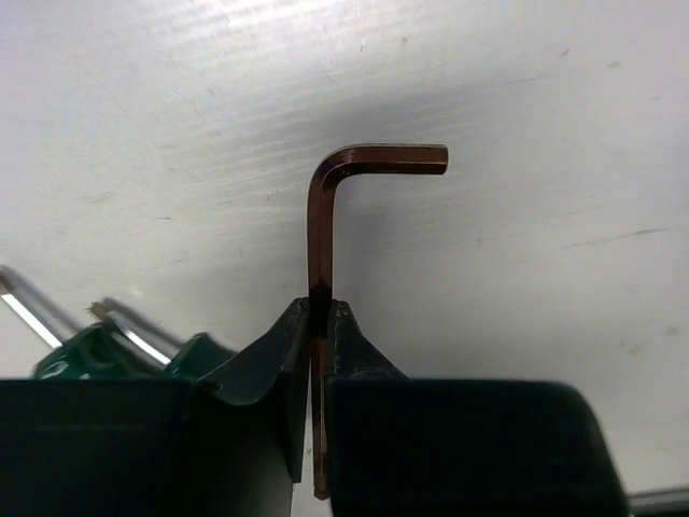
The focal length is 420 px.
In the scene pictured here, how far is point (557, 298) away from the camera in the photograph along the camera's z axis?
16.9cm

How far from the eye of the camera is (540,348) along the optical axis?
0.590ft

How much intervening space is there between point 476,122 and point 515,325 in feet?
0.280

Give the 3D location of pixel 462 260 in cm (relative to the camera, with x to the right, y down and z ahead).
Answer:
(4.8, -0.1, 16.2)

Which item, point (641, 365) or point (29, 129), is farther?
point (641, 365)

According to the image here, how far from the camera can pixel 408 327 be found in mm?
175

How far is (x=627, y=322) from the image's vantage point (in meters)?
0.174

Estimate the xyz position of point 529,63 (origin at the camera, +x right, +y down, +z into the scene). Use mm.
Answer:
(61, -63, 132)

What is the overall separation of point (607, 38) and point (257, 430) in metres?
0.150

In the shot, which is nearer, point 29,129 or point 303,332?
point 303,332

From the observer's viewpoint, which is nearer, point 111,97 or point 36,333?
point 111,97

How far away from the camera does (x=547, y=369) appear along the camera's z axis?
18.5 centimetres

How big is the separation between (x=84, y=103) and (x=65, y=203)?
0.037 meters

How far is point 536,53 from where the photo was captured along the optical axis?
0.131 m

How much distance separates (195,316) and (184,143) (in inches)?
2.73

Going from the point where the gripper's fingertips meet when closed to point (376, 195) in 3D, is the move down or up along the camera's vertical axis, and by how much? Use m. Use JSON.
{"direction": "up", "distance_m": 0.041}

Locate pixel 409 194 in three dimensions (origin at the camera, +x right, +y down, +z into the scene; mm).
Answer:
(26, -24, 150)

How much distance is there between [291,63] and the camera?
0.132 metres

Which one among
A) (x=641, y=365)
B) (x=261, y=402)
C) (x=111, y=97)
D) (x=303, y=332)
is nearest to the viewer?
(x=261, y=402)

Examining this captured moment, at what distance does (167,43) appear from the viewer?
0.425ft

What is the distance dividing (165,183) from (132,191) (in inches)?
0.49

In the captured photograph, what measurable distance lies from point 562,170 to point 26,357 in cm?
22.9

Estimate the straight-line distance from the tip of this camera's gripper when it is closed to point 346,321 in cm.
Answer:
3.2

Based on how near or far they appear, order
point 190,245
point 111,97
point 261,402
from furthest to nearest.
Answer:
point 190,245 > point 111,97 > point 261,402

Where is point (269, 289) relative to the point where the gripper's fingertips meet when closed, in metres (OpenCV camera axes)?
(-0.021, -0.006, 0.018)

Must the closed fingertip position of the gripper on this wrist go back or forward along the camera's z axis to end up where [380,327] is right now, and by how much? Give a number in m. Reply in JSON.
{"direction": "forward", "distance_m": 0.026}

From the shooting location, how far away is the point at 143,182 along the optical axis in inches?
5.84
